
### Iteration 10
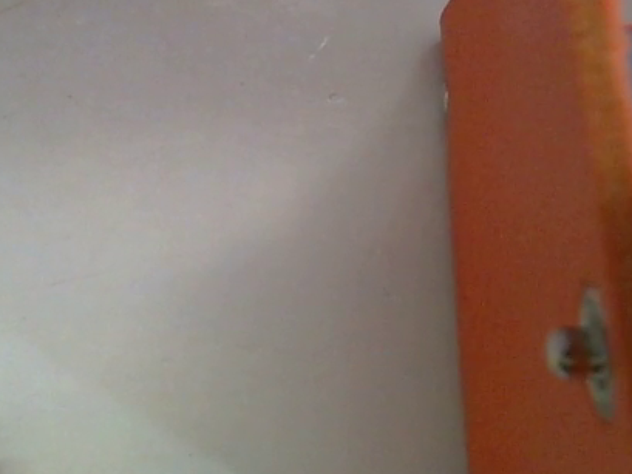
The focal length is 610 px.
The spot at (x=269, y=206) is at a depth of 11 centimetres.
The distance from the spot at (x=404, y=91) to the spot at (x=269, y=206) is 3 centimetres.

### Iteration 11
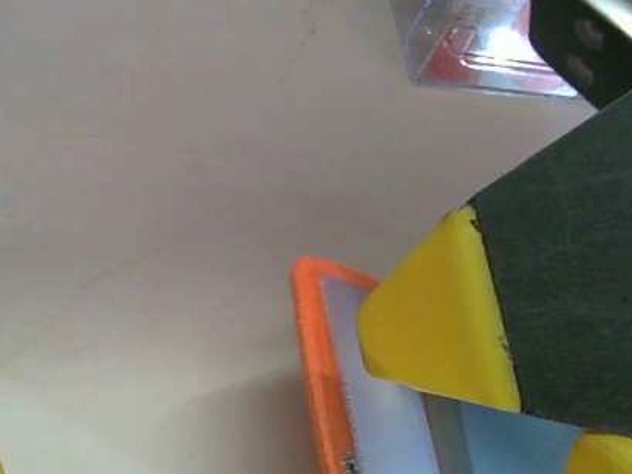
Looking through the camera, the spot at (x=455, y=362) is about 10 centimetres away.
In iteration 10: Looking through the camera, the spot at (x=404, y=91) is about 11 centimetres away.

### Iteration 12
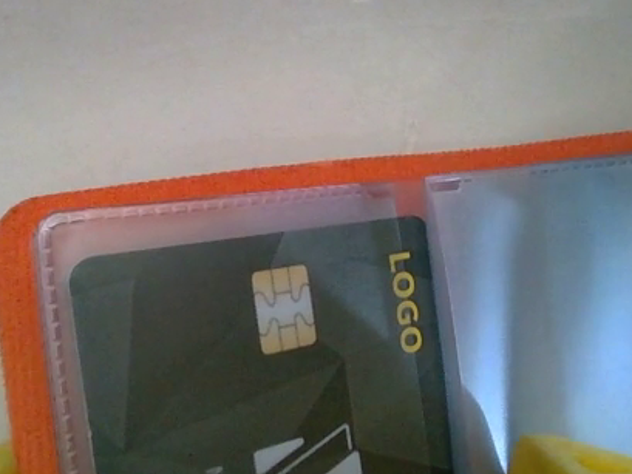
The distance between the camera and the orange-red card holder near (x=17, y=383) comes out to 7 centimetres.
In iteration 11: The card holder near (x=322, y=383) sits 13 centimetres from the camera.
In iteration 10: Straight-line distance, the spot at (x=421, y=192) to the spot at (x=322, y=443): 5 centimetres.
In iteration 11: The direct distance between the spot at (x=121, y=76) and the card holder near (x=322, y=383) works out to 13 centimetres.
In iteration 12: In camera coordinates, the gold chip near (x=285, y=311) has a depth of 8 centimetres.
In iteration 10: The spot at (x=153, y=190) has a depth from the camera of 10 centimetres.
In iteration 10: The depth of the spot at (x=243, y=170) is 11 centimetres.
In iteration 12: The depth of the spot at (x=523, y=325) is 10 centimetres.
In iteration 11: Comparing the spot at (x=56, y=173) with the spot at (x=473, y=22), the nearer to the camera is the spot at (x=56, y=173).
